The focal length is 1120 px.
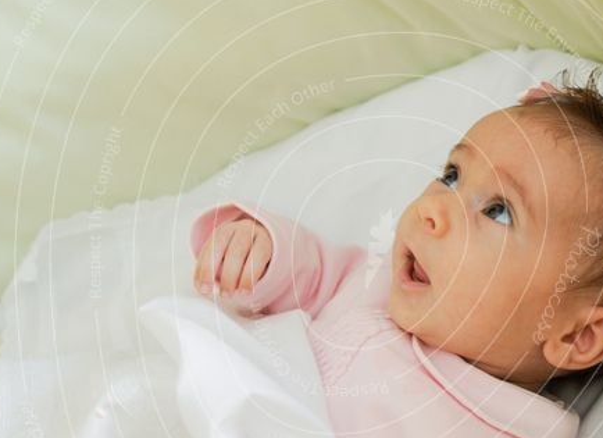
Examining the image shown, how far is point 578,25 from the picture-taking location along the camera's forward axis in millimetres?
666

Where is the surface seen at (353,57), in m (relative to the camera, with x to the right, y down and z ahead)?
(0.03, -0.10, 0.70)

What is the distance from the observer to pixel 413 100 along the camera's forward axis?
2.31 ft

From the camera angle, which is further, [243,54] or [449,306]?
[243,54]

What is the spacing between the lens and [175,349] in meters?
0.57

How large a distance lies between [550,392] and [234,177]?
0.24m

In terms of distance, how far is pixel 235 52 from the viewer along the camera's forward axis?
688mm

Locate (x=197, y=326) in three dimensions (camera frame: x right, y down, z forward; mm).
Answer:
(-53, 55, 575)

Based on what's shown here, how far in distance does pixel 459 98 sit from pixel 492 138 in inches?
4.1

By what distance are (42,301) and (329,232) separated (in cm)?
17

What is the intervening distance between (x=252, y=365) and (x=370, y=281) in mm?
95

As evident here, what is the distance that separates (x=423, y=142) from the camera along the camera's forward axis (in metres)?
0.68

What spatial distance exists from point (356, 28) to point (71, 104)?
0.18 m

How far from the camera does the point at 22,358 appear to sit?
612 millimetres

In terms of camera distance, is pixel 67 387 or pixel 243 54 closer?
pixel 67 387

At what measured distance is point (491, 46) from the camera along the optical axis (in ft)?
2.30

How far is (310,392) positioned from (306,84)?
0.71 ft

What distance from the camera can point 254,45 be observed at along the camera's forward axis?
0.69 metres

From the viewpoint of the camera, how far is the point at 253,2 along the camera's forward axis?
2.24 ft

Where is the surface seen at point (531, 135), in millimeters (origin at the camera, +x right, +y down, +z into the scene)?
(119, -43, 576)
